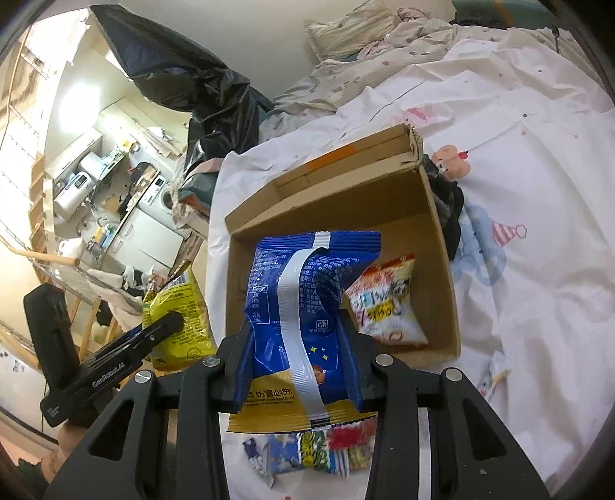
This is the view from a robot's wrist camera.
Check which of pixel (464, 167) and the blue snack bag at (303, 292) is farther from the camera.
Pixel (464, 167)
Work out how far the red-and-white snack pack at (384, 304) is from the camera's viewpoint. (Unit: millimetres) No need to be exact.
Around 237 millimetres
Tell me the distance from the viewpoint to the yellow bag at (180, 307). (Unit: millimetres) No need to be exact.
Around 203 millimetres
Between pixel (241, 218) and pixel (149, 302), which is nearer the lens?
Pixel (149, 302)
